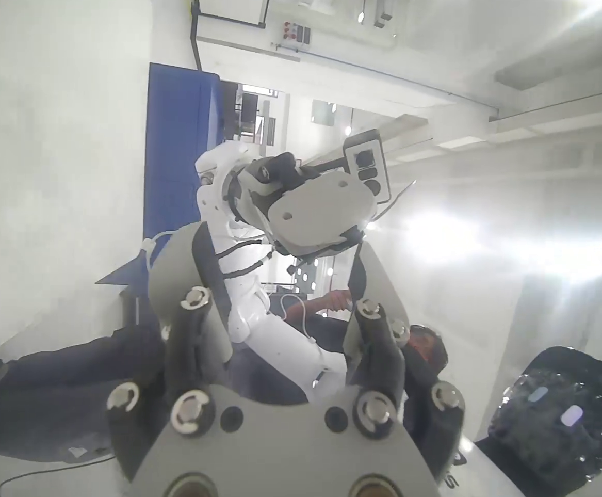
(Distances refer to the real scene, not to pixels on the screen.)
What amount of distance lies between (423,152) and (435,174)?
530 mm

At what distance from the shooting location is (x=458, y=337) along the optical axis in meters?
4.59

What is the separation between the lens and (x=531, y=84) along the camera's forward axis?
4.03 metres

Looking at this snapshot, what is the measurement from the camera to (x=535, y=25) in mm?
3118

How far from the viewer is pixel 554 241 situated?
3.57 m

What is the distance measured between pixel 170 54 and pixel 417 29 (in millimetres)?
4205

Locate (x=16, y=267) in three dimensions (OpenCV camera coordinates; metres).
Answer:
(-0.306, 0.021, 0.231)

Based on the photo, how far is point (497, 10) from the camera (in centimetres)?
327.4

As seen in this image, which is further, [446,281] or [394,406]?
[446,281]

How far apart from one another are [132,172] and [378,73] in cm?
519.3

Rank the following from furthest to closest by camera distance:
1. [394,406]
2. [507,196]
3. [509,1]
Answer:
[507,196] > [509,1] > [394,406]

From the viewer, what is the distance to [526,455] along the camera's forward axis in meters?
0.32

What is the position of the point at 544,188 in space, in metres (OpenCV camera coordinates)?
(3.735, -0.914, 3.713)

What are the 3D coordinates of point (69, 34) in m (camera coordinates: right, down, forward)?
(-0.293, -0.273, 0.266)

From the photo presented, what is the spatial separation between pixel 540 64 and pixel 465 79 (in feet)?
3.65

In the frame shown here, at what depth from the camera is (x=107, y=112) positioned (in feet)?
1.27

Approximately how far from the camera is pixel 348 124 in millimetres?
6384

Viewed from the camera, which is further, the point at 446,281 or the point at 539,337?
the point at 446,281

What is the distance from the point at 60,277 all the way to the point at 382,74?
545.1 centimetres

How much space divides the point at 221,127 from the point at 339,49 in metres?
4.34

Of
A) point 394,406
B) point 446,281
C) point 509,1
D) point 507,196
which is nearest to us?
point 394,406

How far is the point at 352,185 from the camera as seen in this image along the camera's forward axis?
0.488ft
